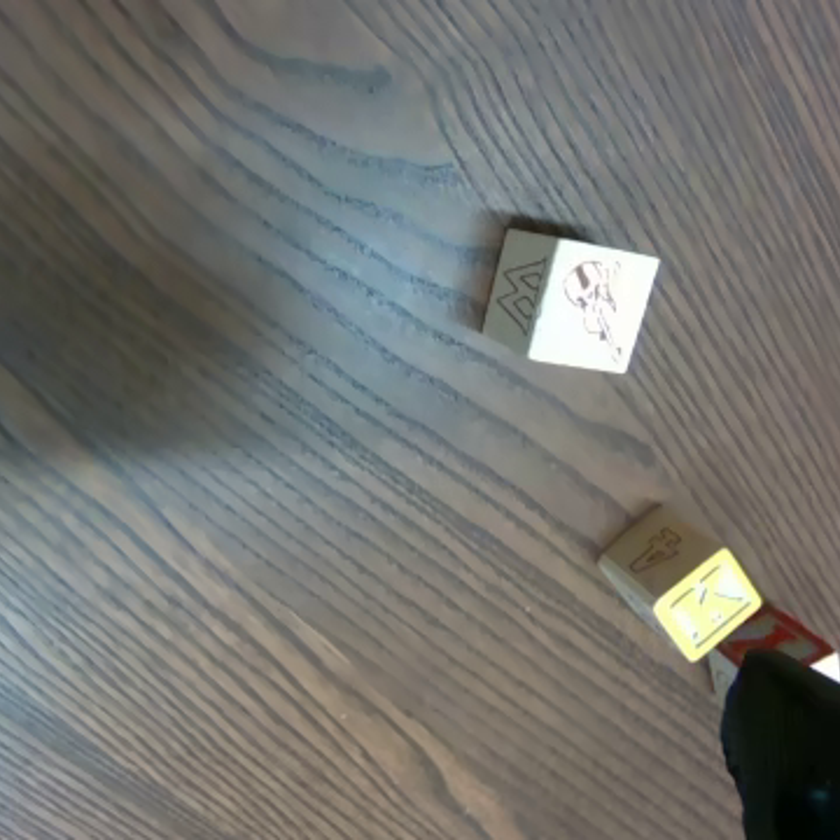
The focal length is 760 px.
[request] Would the yellow-faced cube seen at (673,570) survive a crop that discards the left half of the image?
[reply] Yes.
[request] Swinging the camera to the left, is the white cube seen at (568,299) lost from view earlier or later than the middle of the current shot?
[reply] Earlier.
